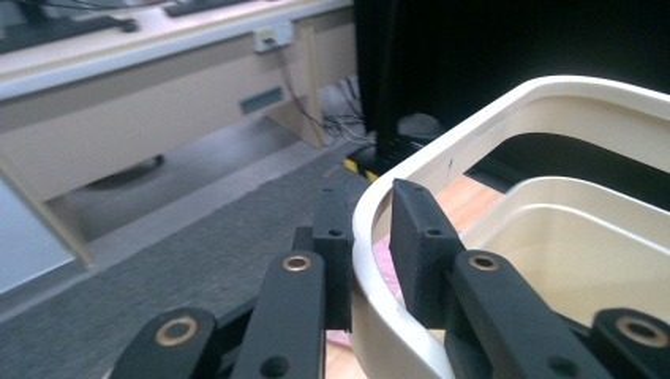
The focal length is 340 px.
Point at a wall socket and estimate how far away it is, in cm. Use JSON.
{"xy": [277, 32], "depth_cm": 136.4}
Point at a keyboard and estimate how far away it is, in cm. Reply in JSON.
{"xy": [26, 35], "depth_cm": 113.9}
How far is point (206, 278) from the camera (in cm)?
125.0
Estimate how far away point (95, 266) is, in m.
1.325
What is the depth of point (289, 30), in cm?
139.7
